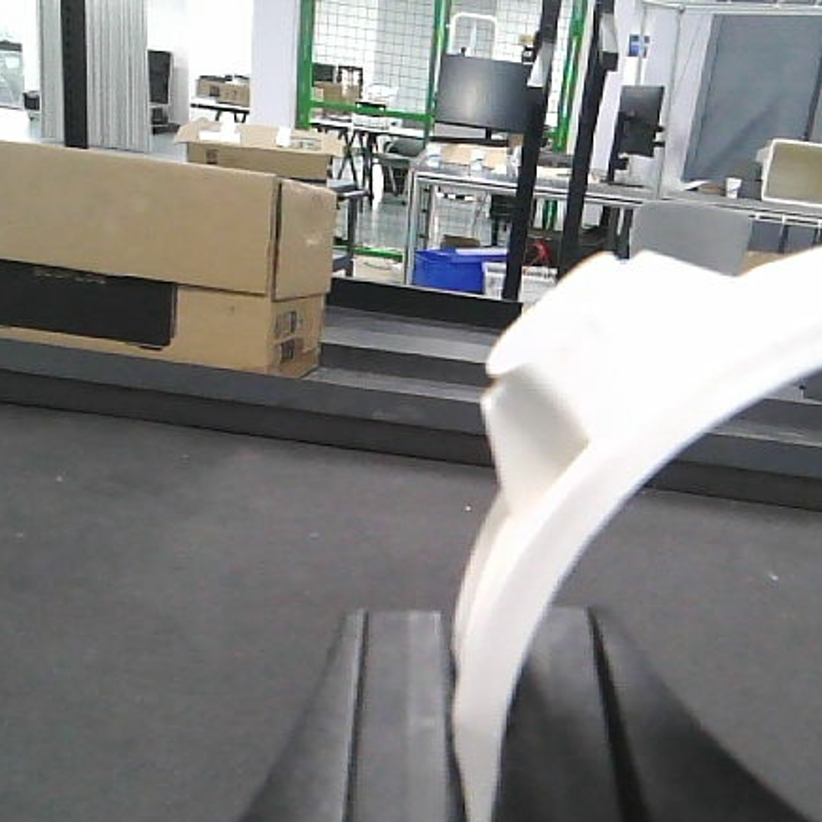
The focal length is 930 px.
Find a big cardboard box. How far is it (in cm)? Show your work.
Location: (235, 246)
Endpoints: (81, 346), (107, 155)
Size in the image = √((107 - 81)² + (346 - 155)²) = 193 px
True size ≈ 21.0 cm
Depth = focal length × true size / size in the image = 930 × 21.0 / 193 = 101.2 cm
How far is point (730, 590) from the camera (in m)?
0.854
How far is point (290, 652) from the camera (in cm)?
69.3
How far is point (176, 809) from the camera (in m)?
0.543
